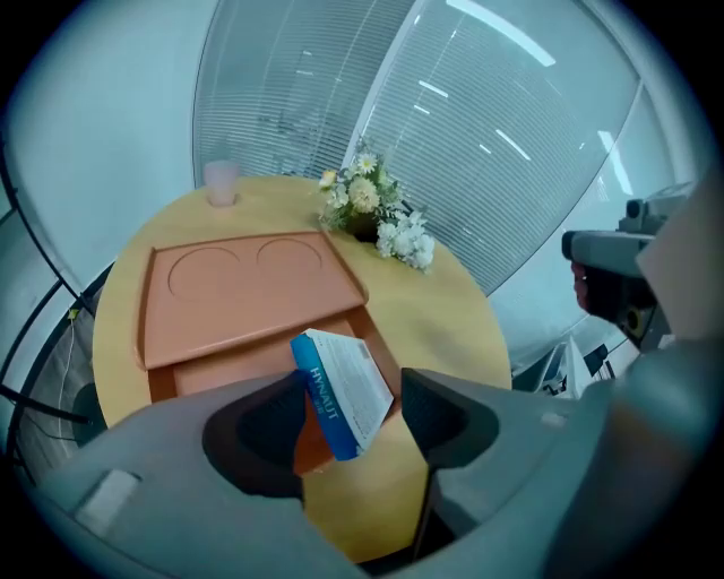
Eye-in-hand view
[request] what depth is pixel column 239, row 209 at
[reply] about 34.7 cm
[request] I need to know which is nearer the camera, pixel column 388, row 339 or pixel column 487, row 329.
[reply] pixel column 388, row 339
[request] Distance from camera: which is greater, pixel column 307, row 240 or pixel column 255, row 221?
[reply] pixel column 255, row 221
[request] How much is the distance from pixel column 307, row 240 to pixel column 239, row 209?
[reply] about 26.6 cm
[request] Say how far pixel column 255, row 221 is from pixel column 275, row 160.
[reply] about 70.5 cm
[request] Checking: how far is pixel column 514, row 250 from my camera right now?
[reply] about 77.0 cm
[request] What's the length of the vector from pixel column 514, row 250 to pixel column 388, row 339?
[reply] about 101.3 cm
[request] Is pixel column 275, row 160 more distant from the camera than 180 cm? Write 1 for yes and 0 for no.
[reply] 0
